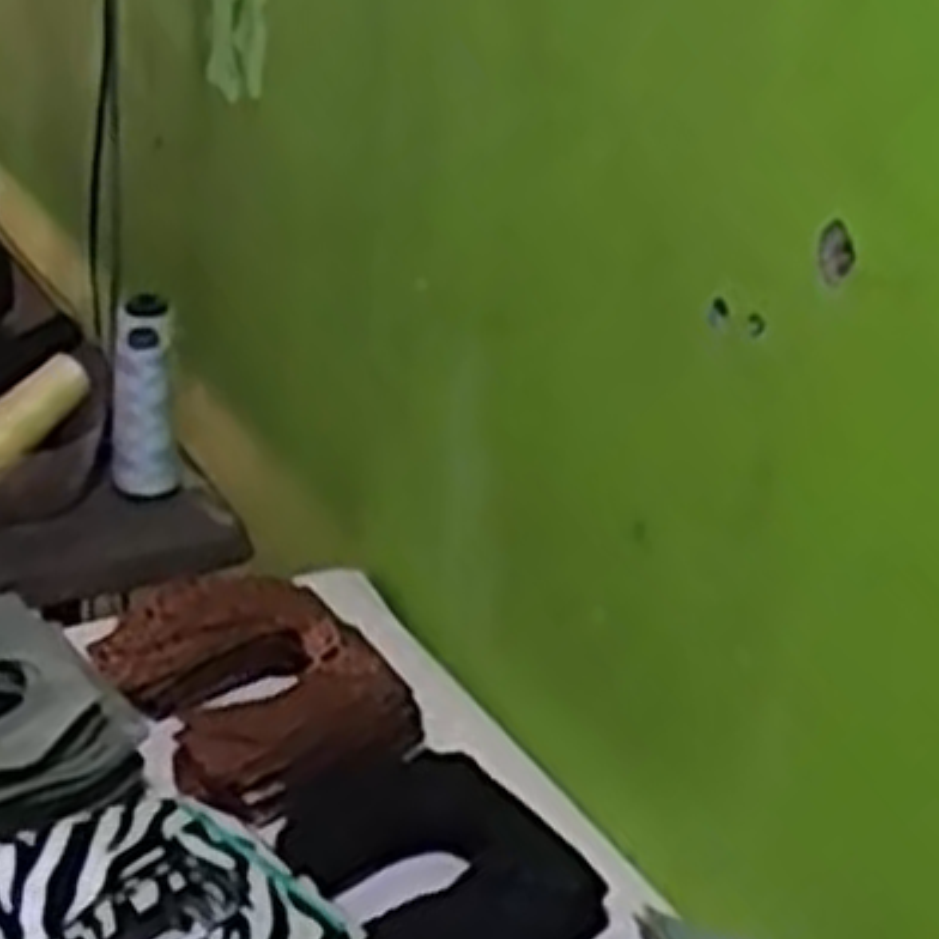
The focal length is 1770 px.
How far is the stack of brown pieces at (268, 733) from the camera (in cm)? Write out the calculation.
Edges: (137, 593), (283, 810)
True size ≈ 14.6 cm
Size in the image = √((283 - 137)² + (810 - 593)²) = 262 px
Depth = focal length · true size / size in the image = 1770 · 14.6 / 262 = 98.6 cm
